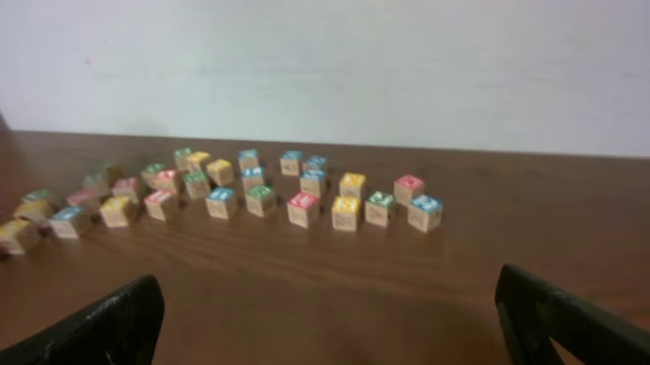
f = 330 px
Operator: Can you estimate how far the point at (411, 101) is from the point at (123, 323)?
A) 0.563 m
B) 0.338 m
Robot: A)
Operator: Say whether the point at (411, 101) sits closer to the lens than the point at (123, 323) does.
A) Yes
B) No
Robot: B)
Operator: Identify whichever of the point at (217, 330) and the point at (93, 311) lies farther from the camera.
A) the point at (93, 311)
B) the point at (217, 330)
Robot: B)
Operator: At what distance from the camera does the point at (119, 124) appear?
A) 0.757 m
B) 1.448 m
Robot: A)
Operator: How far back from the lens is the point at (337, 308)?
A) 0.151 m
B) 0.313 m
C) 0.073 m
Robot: B)
